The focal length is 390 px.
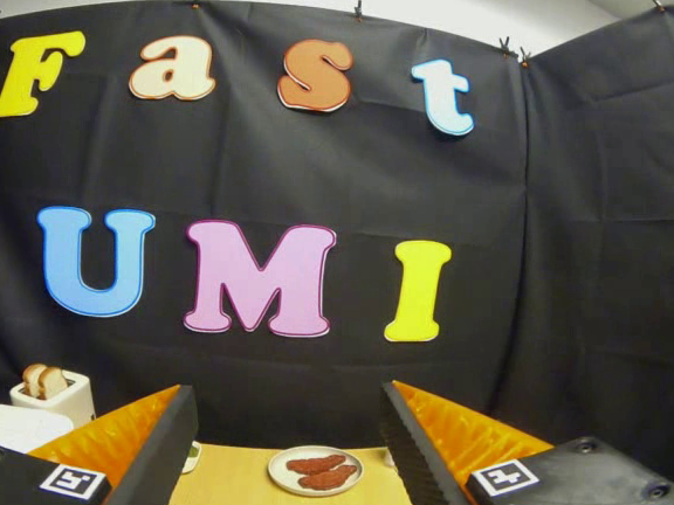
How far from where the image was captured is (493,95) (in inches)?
41.95

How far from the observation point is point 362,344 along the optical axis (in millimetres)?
946

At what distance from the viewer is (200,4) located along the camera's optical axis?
34.93 inches

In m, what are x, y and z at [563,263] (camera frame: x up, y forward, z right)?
(-0.049, 0.922, 0.644)

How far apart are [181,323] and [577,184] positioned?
114.9 centimetres

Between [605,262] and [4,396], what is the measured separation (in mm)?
1725

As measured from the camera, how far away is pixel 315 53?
948 millimetres

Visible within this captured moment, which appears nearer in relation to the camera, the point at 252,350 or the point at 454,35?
the point at 252,350

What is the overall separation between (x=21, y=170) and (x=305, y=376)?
999 millimetres

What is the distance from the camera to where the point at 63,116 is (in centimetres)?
76.3

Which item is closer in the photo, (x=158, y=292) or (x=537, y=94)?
(x=158, y=292)

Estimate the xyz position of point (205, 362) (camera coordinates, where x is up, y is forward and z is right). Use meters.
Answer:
(-0.326, 0.874, -0.323)

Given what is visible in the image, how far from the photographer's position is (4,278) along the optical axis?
0.712 meters

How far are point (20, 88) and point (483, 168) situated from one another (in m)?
1.429

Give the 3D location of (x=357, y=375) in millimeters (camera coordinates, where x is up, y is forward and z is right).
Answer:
(-369, 942, 61)

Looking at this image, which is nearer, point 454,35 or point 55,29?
point 55,29

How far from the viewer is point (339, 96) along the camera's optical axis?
95.5cm

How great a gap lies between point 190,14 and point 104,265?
91.3 centimetres

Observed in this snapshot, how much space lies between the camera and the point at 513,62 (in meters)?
1.085

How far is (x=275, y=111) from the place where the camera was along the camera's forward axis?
916mm

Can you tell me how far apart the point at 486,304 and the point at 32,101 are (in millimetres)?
1484
